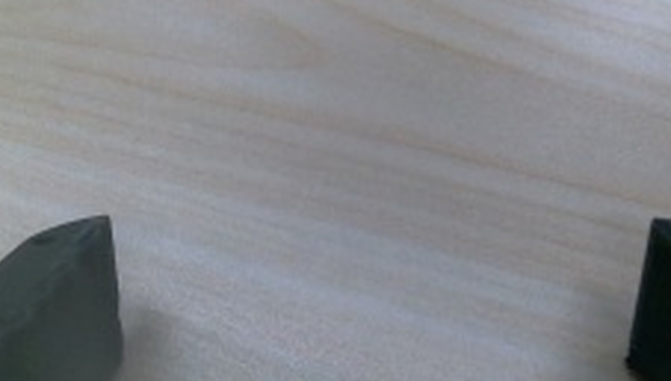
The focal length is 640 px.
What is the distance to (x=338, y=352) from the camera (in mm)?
101

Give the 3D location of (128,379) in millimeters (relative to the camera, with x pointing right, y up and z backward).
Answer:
(-32, -30, -98)

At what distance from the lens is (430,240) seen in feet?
0.366

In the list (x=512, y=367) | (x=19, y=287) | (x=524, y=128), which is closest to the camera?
(x=19, y=287)

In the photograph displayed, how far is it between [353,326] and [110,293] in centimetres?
3.9

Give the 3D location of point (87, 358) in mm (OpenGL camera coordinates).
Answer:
(-31, -21, -78)

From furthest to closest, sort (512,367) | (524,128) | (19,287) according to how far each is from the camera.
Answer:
(524,128) > (512,367) > (19,287)

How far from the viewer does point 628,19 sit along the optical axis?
13.9 cm

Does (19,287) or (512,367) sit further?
(512,367)

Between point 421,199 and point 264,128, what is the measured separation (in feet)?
0.107

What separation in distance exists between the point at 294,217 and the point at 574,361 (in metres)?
0.052

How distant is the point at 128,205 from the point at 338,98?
4.5cm

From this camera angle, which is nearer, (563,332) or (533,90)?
(563,332)

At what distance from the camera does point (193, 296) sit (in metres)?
0.105

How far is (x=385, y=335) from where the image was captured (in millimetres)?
103

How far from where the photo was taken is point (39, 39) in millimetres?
133

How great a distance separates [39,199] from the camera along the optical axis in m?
0.114

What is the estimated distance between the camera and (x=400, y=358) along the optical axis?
0.101m

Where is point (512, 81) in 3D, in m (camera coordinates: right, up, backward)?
(0.035, 0.022, -0.130)

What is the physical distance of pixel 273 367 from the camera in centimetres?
10.0

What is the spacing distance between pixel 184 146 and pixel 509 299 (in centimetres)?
6.4

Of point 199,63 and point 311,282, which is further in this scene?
point 199,63
